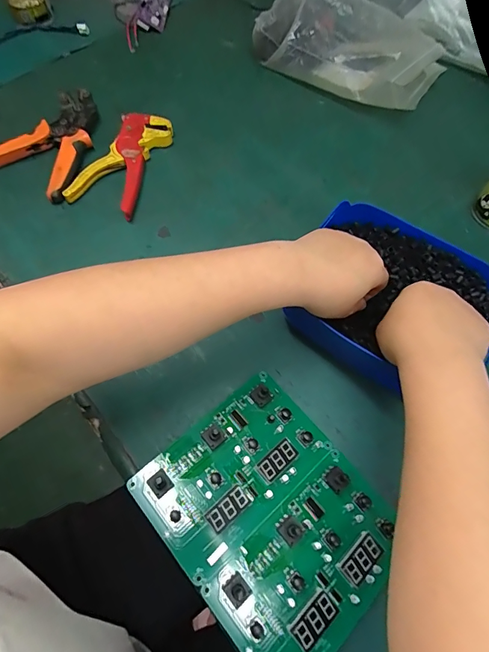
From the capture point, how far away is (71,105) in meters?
0.529

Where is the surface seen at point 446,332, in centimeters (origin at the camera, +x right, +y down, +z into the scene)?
(14.7, 0.5, 28.2)

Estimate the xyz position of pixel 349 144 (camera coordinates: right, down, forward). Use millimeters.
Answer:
(148, -257, 540)

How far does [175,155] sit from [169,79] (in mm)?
155

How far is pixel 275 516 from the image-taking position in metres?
0.338

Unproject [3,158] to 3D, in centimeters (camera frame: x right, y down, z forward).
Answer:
(-31.5, -21.9, 49.7)

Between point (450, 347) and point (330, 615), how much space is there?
0.730 feet

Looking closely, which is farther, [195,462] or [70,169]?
[70,169]

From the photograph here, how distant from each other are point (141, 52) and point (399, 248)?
0.545 m

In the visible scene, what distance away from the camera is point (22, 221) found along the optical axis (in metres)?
0.471

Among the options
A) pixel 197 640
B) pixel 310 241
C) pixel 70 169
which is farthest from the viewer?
pixel 70 169

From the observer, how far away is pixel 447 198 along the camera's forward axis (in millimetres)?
510

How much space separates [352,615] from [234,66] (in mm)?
702

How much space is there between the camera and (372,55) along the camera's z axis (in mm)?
527

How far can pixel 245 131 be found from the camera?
550 mm

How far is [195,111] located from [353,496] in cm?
53.7

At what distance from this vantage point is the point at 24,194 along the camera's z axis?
1.598 feet

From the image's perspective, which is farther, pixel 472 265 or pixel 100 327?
pixel 472 265

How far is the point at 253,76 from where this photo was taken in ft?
1.950

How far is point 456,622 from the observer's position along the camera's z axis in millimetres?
171

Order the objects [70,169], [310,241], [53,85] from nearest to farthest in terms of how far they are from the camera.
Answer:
[310,241] < [70,169] < [53,85]

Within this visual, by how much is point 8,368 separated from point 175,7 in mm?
733

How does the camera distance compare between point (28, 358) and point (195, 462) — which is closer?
point (28, 358)
